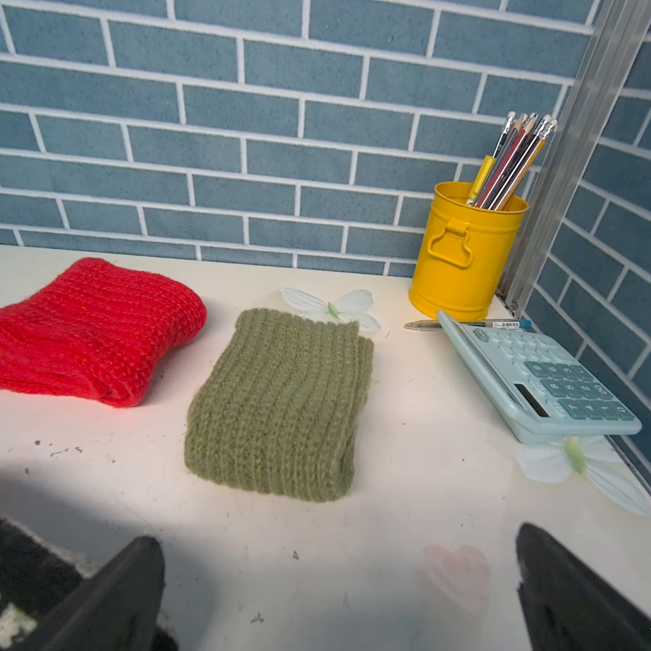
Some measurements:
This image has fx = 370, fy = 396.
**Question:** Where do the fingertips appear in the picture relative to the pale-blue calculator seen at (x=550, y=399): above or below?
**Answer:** Below.

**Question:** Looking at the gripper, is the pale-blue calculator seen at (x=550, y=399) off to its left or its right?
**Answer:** right

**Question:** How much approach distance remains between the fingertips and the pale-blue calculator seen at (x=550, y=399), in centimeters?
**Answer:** Roughly 17.8 centimeters.

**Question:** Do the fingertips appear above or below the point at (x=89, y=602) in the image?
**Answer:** Above.

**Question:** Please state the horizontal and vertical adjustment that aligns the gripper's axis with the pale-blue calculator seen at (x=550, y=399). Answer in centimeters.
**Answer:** 17.5 centimeters right, then 8.4 centimeters down.

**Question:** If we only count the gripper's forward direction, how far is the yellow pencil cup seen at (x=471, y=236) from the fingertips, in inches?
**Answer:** 11.6 inches forward.

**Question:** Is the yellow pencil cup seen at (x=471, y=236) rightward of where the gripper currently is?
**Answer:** yep

